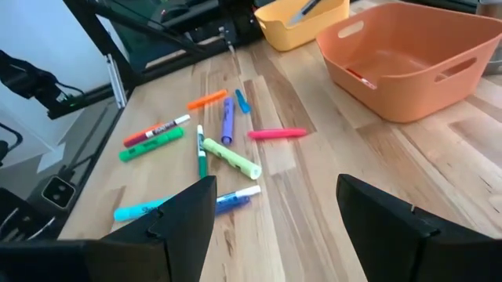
Operator: If the arm was aimed at the pink marker at pixel x=288, y=132 but stopped at the orange marker at pixel x=196, y=104, on which side of its target did it miss, left or right?
Robot: left
Operator: Pushing the pink marker at pixel x=288, y=132 in a straight line until it touches the orange marker at pixel x=196, y=104: which way does the pink marker at pixel x=288, y=132 travel in the camera's view, left or right?
Robot: left
Operator: To separate the purple marker at pixel x=227, y=129 from the gripper, is it good advice to move the purple marker at pixel x=227, y=129 toward the camera image's right?
Robot: no
